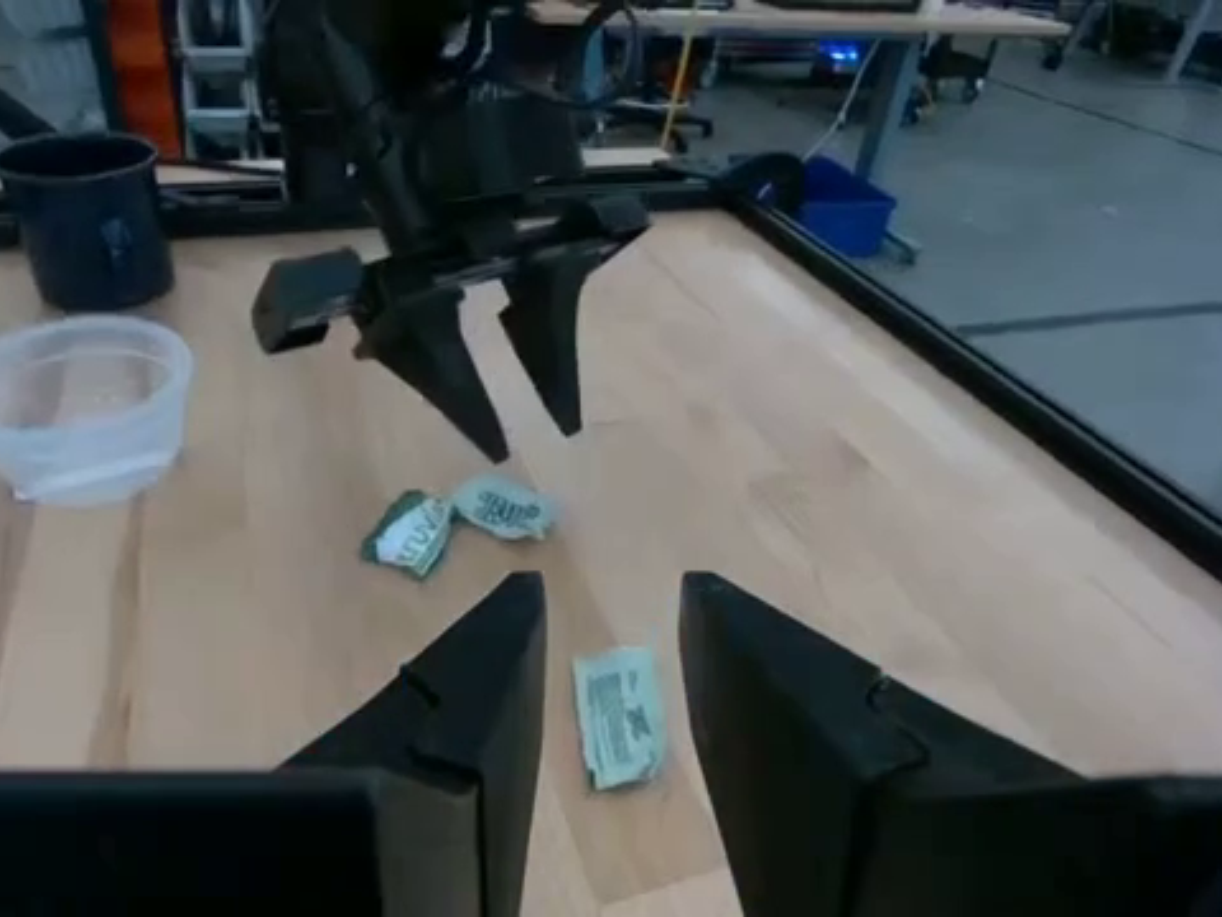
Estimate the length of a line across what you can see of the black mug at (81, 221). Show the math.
True span ≈ 8.0 cm
Edge pixels: (22, 230), (158, 211)
Span in the image = √((158 − 22)² + (230 − 211)²) = 137 px
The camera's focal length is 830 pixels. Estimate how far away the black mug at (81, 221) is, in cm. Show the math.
Distance = focal length × true span / span in the image = 830 × 8.0 / 137 = 48.5 cm
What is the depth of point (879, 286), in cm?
61.4
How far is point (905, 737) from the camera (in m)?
0.064
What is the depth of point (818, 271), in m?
0.662
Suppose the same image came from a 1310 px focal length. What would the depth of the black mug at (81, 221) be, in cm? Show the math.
Distance = focal length × true span / span in the image = 1310 × 8.0 / 137 = 76.5 cm
